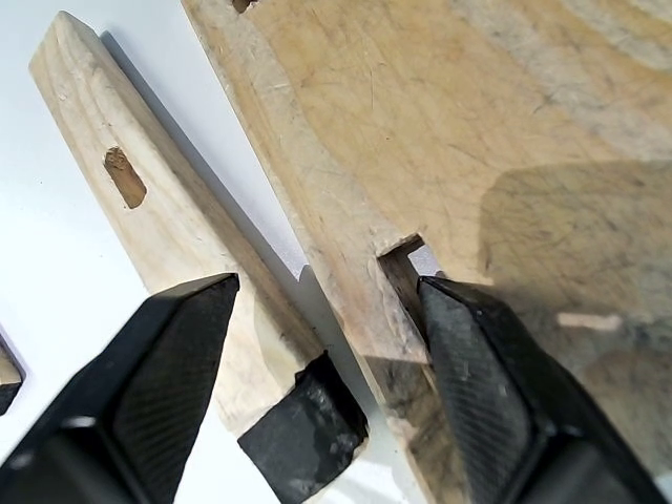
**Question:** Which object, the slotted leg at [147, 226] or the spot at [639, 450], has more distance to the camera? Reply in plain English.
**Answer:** In terms of distance to the camera, between the slotted leg at [147, 226] and the spot at [639, 450] the larger belongs to the slotted leg at [147, 226].

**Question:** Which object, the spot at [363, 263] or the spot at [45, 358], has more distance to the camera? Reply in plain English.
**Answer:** In terms of distance to the camera, between the spot at [363, 263] and the spot at [45, 358] the larger belongs to the spot at [45, 358].

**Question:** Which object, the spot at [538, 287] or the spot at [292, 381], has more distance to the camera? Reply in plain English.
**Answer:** In terms of distance to the camera, between the spot at [538, 287] and the spot at [292, 381] the larger belongs to the spot at [292, 381].

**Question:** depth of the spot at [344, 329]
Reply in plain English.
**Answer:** The spot at [344, 329] lies at roughly 9.6 cm from the camera.

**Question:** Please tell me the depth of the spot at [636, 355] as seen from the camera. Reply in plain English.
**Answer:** The depth of the spot at [636, 355] is 8.3 cm.

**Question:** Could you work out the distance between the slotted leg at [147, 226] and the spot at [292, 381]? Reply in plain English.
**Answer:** A string stretched from the slotted leg at [147, 226] to the spot at [292, 381] would measure 8.4 cm.

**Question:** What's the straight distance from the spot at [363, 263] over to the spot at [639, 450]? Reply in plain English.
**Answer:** distance from the spot at [363, 263] to the spot at [639, 450] is roughly 8.2 cm

